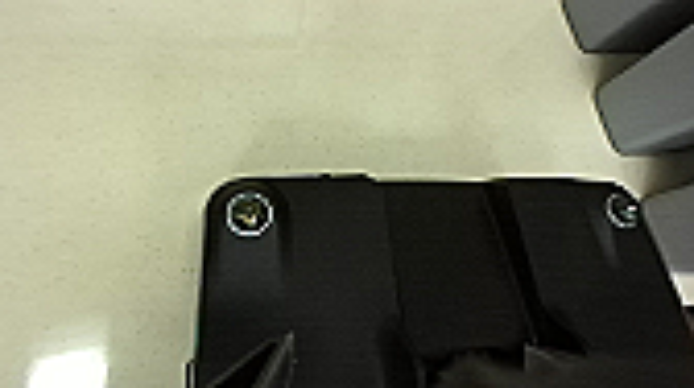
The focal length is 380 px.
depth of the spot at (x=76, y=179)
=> 70.7 centimetres
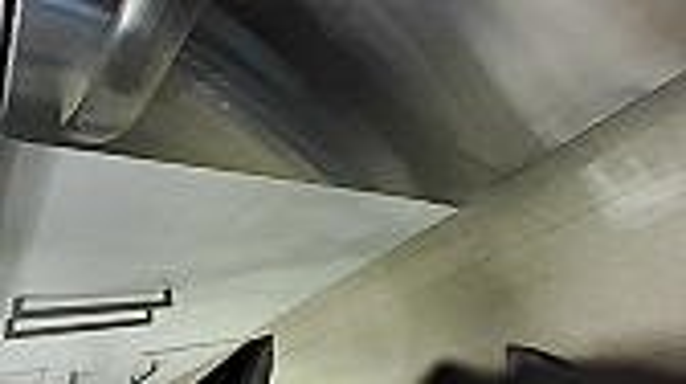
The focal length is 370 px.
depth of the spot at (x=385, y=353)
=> 97.7 centimetres
